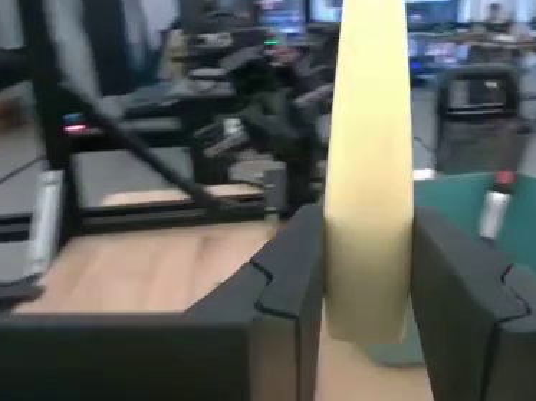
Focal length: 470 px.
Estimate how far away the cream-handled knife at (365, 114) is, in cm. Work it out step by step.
True size ~ 1.6 cm
Edge pixels: (332, 114), (410, 114)
Size in pixels = 410 - 332 = 78 px
Distance = focal length * true size / size in pixels = 470 * 1.6 / 78 = 9.6 cm
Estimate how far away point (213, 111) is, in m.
1.187
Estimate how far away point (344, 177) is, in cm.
9.4
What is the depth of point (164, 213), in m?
0.768
